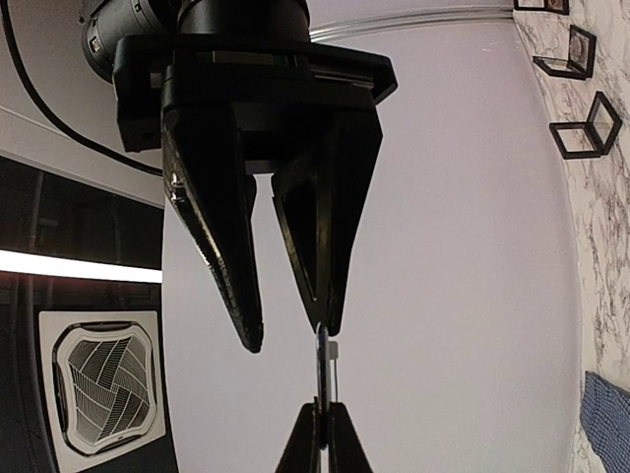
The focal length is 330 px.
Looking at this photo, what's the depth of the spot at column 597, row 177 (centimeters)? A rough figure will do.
40
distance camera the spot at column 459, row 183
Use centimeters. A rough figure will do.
61
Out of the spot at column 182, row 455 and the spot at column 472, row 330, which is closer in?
spot at column 472, row 330
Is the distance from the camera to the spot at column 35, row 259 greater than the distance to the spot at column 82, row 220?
no
